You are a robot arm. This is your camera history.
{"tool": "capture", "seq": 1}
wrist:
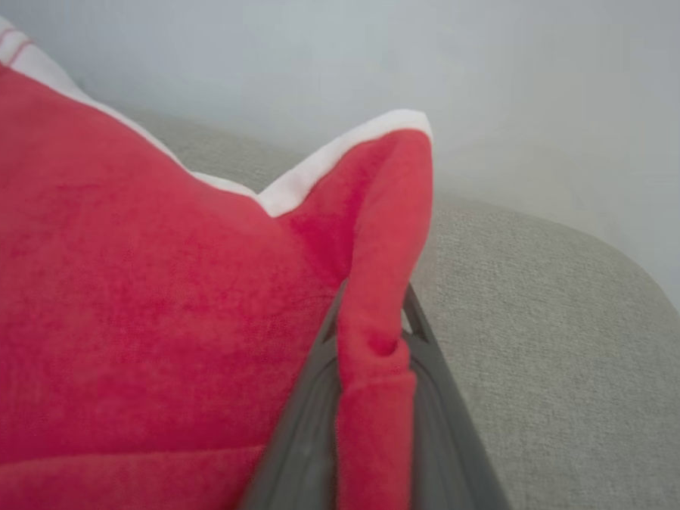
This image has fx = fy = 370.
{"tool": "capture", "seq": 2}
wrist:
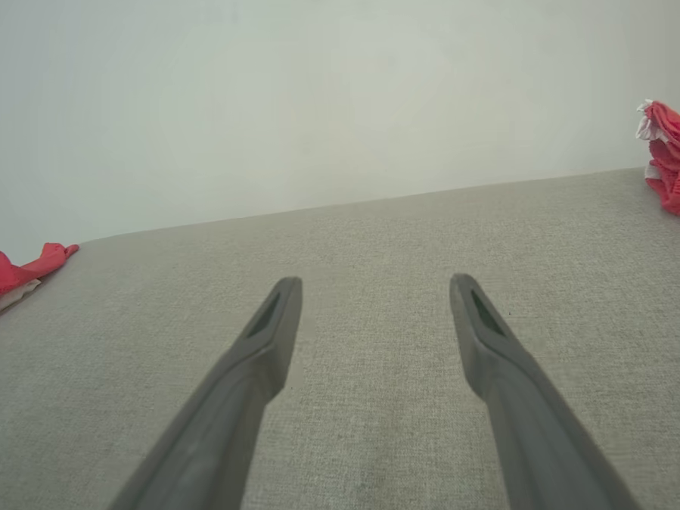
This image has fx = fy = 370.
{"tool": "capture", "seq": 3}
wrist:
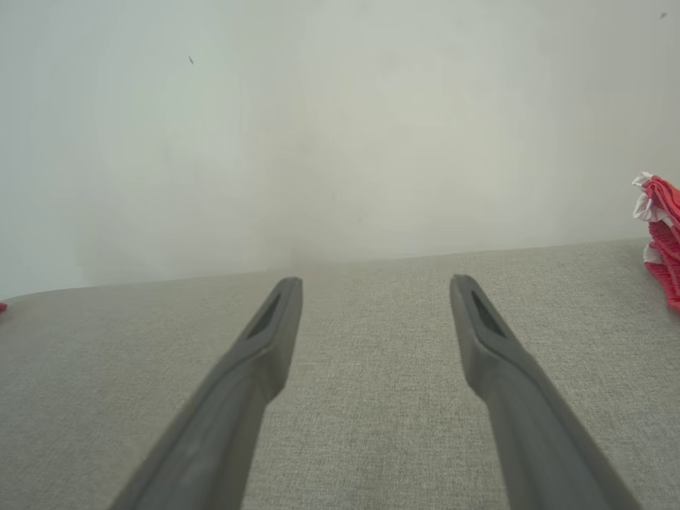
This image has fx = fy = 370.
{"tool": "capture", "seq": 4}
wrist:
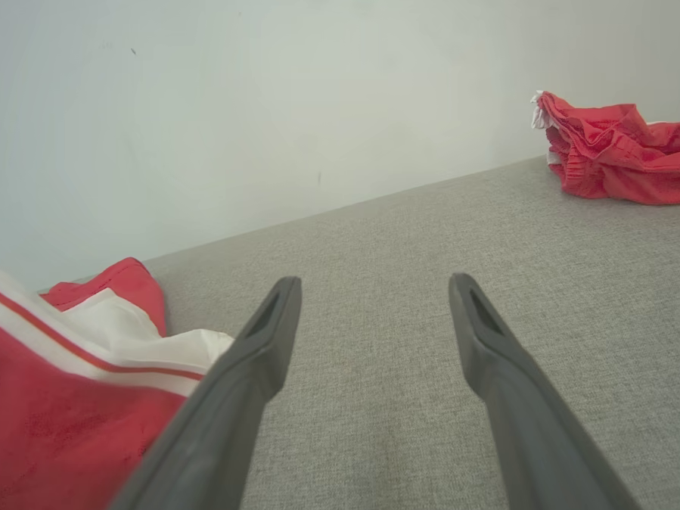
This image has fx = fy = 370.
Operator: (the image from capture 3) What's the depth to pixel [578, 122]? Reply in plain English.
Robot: That's 42.5 cm.
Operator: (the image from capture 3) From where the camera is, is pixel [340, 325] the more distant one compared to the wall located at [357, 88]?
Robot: nope
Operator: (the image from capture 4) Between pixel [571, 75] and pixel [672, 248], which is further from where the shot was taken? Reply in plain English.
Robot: It's pixel [571, 75].
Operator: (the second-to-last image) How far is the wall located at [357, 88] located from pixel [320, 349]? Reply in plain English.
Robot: About 35.6 cm.
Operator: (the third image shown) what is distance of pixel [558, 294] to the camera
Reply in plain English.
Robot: 26.4 cm or so.
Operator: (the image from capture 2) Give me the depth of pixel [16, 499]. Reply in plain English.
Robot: Its depth is about 21.7 cm.
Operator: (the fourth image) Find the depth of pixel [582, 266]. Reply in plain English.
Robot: Approximately 21.8 cm.
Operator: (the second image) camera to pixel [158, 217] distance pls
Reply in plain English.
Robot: 79.3 cm.
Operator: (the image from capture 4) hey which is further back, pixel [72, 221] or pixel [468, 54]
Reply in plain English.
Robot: Pixel [72, 221] lies farther out.
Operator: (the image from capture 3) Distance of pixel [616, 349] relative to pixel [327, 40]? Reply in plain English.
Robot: Around 45.6 cm, point to point.
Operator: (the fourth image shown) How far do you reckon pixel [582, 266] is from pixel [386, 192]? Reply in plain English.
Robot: Straight line: 41.3 cm.
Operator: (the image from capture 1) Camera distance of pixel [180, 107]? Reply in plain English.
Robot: Depth: 37.0 cm.
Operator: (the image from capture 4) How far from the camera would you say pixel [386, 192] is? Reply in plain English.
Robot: 60.9 cm or so.
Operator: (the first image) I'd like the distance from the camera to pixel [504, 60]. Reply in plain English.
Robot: It's about 28.2 cm away.
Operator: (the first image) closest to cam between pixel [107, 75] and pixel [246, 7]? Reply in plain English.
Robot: Looks like pixel [246, 7].
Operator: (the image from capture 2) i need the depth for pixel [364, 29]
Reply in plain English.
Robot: 52.6 cm.
